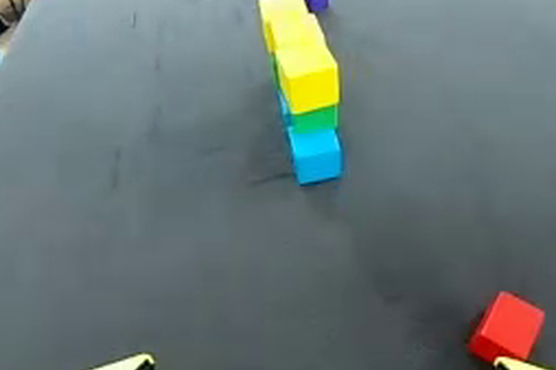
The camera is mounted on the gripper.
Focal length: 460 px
[request] Across, is the yellow cube at pixel (x=307, y=66) bigger than 5 cm?
A) No
B) Yes
[reply] A)
[request] dist the purple cube at pixel (x=322, y=1) to the yellow cube at pixel (x=307, y=66)?
A) 21.0 cm
B) 41.1 cm
C) 156.5 cm
D) 80.2 cm
[reply] A)
[request] Between the red cube at pixel (x=506, y=333) and the blue cube at pixel (x=316, y=152), which is at greater depth?
A) the blue cube
B) the red cube
[reply] A)
